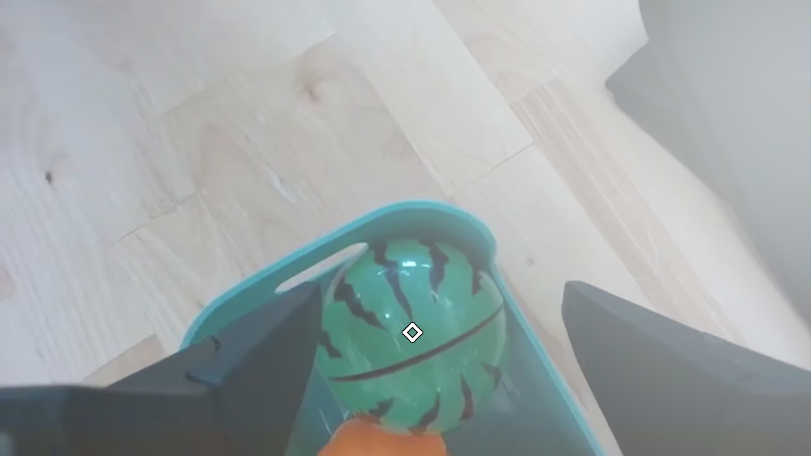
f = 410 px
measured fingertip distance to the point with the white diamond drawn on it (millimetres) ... 13
